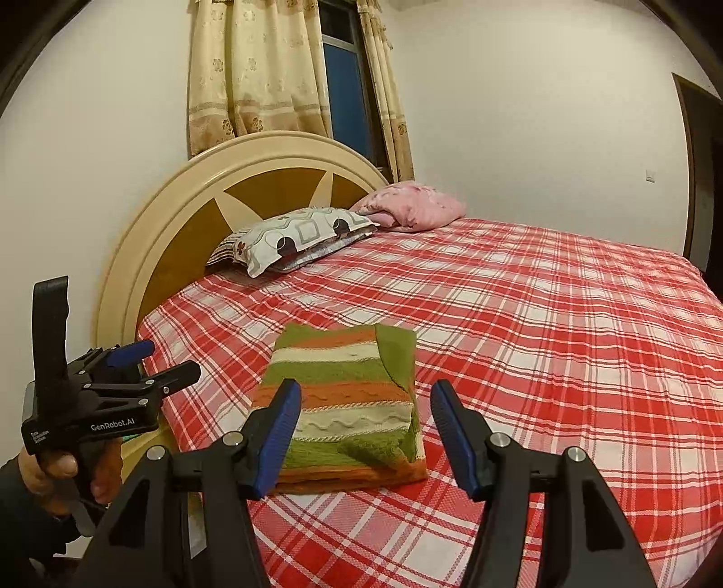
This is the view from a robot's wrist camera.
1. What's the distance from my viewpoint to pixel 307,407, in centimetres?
Approximately 31 cm.
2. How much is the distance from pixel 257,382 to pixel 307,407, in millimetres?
Estimated: 156 mm.
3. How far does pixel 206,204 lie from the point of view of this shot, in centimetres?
About 87 cm.
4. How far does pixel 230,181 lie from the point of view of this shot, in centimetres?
Approximately 92 cm.
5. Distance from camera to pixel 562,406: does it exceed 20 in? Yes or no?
no
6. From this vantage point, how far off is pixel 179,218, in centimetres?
Roughly 80 cm.
